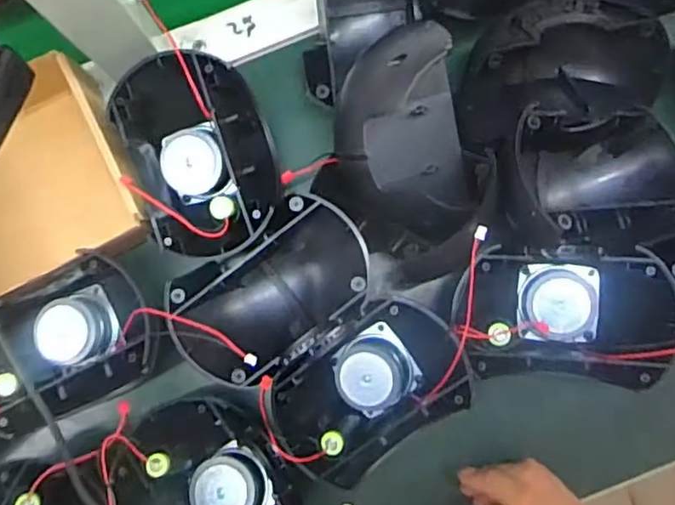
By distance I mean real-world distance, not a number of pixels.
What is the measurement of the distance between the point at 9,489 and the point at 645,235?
451mm

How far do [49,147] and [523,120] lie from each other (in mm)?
351

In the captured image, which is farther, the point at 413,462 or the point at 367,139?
the point at 413,462

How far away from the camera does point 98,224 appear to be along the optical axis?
51.0 centimetres

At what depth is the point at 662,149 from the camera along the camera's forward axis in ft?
1.354

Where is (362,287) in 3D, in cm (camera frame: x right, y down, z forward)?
(1.6, 2.2, 38.7)

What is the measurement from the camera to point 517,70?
45.6 centimetres

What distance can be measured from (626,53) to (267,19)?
263 millimetres

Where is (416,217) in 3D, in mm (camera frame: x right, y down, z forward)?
(49, -22, 380)

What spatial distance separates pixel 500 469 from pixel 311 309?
0.167 m

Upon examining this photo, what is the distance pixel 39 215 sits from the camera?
0.480 m

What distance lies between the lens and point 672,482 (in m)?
1.188

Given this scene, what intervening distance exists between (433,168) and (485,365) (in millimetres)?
133

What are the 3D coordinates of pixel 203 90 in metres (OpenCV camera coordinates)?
(-0.085, -0.103, 0.388)

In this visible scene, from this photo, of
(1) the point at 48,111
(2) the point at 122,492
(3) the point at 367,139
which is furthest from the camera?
(1) the point at 48,111

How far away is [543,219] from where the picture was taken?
35.2 cm

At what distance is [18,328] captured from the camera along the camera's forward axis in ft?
1.311

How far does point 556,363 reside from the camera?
41.1cm

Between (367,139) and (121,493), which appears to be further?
(121,493)

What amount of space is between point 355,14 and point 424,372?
0.872 feet

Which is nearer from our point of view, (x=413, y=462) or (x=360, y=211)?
(x=360, y=211)

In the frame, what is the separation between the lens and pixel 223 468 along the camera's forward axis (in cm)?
40.3

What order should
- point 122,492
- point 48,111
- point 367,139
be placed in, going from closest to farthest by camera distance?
point 367,139 → point 122,492 → point 48,111
